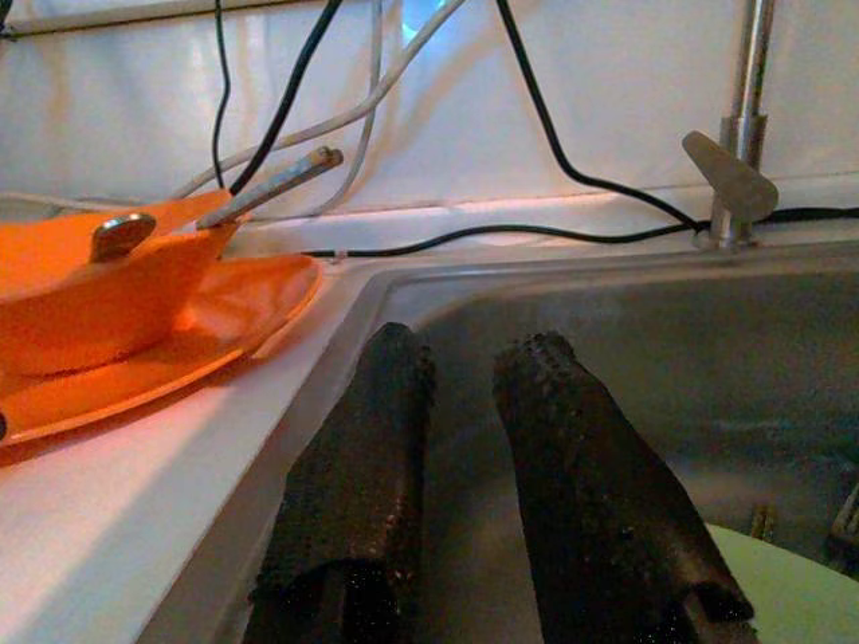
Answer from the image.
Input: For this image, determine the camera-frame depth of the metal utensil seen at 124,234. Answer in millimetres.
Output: 210 mm
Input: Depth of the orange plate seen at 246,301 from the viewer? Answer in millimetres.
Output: 304 mm
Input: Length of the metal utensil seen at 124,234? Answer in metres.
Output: 0.026 m
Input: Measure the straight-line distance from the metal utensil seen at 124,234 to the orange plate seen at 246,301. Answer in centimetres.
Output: 9.9 cm
